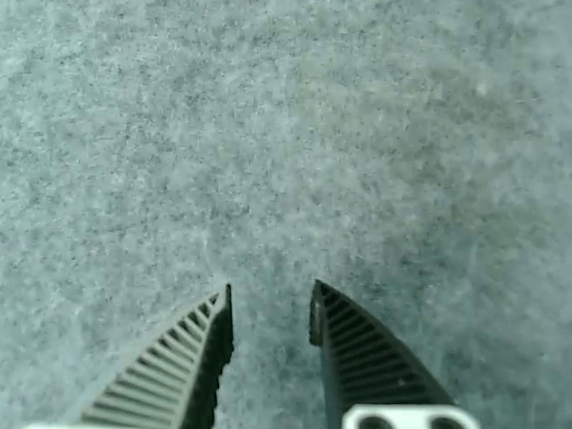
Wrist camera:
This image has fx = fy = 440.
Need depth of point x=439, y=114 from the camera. 17 cm
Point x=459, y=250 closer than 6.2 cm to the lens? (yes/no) no
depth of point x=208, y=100 18 cm
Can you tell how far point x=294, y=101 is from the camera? 17 cm
